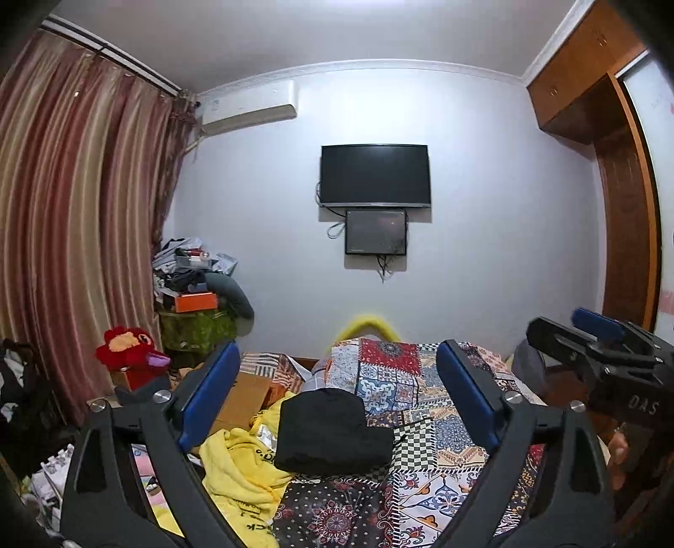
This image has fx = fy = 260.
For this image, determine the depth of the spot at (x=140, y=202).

~1374 millimeters

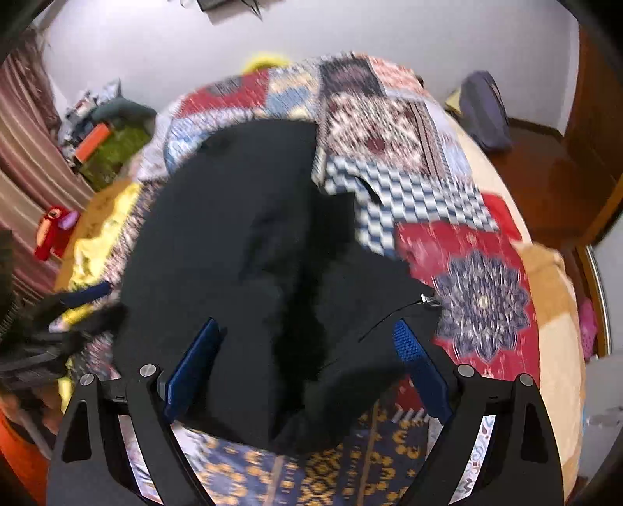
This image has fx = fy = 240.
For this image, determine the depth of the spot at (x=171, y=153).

~468 millimeters

